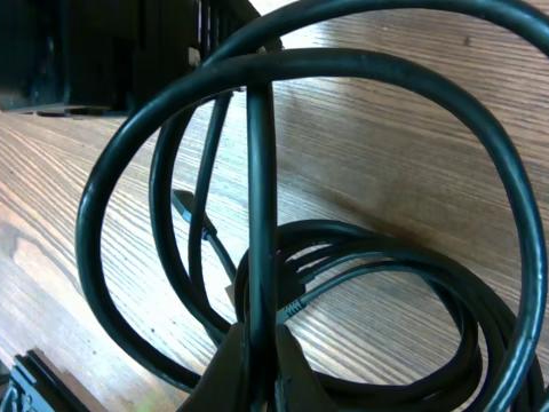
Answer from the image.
viewer distance to the point at [310, 318] (metres):
0.243
the point at [229, 159] distance from viewpoint (metres):
0.266
depth to the point at [434, 47] (metres):
0.198
real distance the point at [484, 76] to the point at [285, 354] (metres):
0.180
